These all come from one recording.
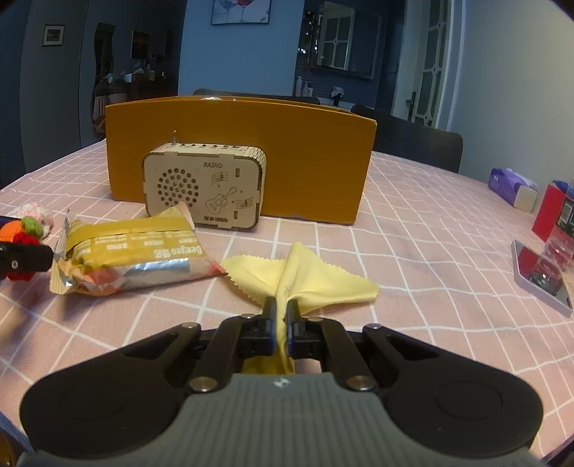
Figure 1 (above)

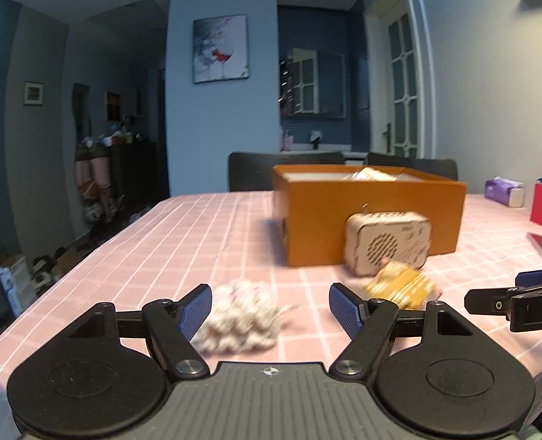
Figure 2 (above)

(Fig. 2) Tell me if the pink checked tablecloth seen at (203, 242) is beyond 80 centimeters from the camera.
No
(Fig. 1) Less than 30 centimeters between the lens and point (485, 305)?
Yes
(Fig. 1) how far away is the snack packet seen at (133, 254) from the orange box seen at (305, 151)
Roughly 17.6 centimeters
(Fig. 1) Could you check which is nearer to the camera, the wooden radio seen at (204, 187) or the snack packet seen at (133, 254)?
The snack packet
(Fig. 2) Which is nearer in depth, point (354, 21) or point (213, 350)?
Point (213, 350)
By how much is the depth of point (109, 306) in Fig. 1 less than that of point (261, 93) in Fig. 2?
178.0 centimeters
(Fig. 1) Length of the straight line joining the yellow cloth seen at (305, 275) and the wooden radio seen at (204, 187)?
Roughly 12.7 centimeters
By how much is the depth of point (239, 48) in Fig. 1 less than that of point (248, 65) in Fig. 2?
27.1 centimeters
